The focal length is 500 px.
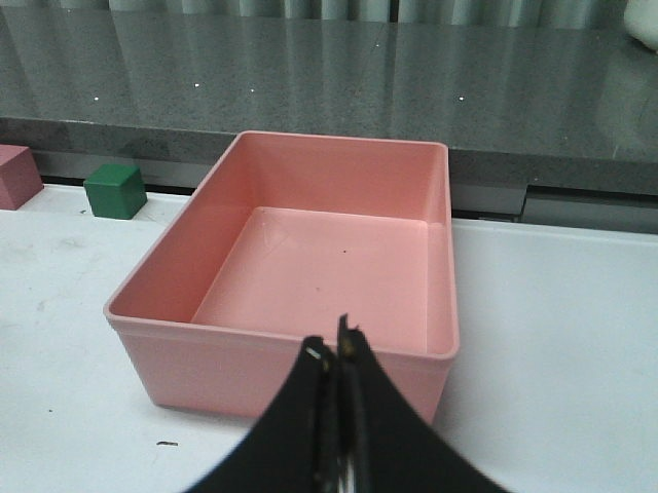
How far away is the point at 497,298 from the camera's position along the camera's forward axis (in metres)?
0.505

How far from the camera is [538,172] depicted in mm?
572

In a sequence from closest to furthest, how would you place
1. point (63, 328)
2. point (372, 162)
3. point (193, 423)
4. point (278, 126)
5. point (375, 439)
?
point (375, 439), point (193, 423), point (63, 328), point (372, 162), point (278, 126)

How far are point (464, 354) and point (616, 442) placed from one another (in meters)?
0.125

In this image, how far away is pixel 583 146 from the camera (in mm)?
578

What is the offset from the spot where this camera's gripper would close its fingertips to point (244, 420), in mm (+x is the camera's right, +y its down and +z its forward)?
(-66, 111, 275)

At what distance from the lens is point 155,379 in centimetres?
37.7

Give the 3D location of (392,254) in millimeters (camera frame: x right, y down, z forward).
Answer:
(74, 22, 561)

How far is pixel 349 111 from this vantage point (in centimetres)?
67.2

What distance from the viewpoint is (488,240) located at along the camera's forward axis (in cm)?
58.5

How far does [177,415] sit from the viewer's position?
1.299ft

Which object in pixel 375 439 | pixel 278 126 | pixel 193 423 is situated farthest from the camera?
pixel 278 126

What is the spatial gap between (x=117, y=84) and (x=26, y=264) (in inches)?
12.62

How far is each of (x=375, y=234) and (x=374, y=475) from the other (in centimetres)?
53.0

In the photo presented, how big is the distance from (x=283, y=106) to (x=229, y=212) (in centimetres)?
20.5

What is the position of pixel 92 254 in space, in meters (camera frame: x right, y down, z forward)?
(-0.261, 0.022, 0.570)

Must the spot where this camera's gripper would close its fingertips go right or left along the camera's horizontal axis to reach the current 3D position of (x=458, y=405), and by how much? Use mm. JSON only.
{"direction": "right", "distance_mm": 102}

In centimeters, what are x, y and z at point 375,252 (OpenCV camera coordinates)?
(5.6, 2.0, 56.5)

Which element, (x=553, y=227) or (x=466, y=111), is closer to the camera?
(x=553, y=227)

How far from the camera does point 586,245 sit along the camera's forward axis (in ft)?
1.892

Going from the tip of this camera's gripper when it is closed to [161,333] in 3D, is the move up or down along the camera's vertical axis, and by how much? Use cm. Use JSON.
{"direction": "down", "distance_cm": 3.4}

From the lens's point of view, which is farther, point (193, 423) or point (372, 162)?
point (372, 162)

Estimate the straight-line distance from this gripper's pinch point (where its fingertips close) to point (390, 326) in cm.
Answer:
36.3

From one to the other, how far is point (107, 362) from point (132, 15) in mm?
936

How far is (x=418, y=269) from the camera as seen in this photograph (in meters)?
0.539

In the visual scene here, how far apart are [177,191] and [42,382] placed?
1.040ft

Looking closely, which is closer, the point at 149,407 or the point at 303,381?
the point at 303,381
